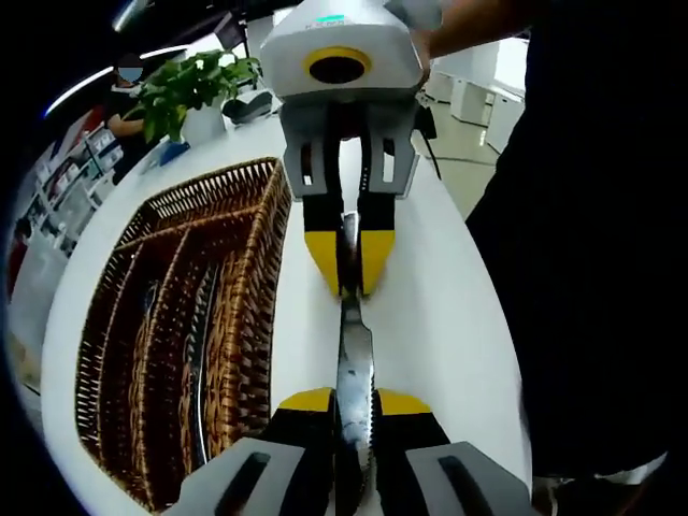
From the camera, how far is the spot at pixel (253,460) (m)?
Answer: The depth is 0.044 m.
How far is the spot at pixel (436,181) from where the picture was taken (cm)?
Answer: About 26.9 cm from the camera.
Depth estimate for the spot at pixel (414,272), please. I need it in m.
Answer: That's 0.189 m.
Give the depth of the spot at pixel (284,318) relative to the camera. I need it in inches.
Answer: 6.7 in from the camera.
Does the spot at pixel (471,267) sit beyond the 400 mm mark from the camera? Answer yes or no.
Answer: no
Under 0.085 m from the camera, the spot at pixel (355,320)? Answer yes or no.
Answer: no
